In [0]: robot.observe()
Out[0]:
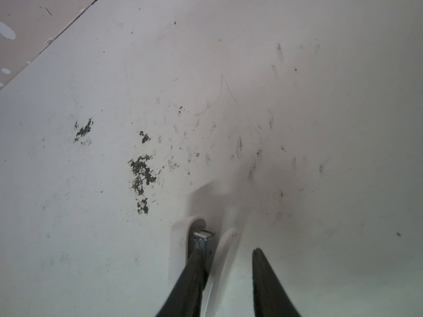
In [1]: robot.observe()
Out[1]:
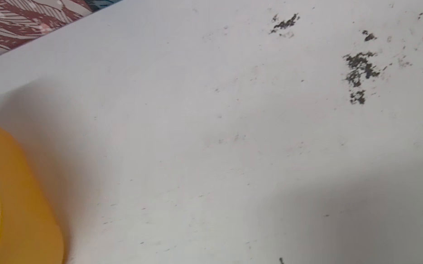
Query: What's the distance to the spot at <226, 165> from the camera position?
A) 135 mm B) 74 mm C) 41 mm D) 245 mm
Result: D
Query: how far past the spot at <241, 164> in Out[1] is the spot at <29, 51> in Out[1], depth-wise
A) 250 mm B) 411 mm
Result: A
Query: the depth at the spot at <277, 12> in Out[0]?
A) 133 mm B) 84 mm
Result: A
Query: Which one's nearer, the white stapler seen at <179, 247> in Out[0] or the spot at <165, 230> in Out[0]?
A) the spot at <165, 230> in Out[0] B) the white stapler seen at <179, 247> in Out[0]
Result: B
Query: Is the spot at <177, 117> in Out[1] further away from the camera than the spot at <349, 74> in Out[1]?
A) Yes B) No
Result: A
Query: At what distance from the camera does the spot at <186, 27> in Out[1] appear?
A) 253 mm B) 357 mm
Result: B
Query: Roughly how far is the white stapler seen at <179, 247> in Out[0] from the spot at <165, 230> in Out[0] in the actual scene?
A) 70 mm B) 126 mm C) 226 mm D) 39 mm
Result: D
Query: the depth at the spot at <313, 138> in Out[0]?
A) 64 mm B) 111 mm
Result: B
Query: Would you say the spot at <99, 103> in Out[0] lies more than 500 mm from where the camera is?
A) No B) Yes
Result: A
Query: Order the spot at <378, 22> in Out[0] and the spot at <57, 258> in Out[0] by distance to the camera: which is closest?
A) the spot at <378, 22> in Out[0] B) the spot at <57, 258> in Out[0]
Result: A
